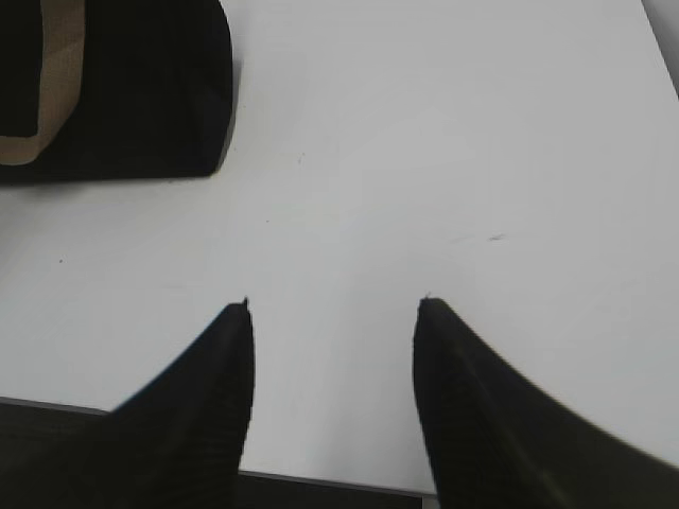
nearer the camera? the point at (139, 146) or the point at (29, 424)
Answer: The point at (29, 424)
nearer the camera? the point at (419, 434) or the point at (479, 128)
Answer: The point at (419, 434)
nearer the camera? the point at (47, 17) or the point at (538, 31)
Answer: The point at (47, 17)
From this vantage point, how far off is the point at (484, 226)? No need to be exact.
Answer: Approximately 38 cm
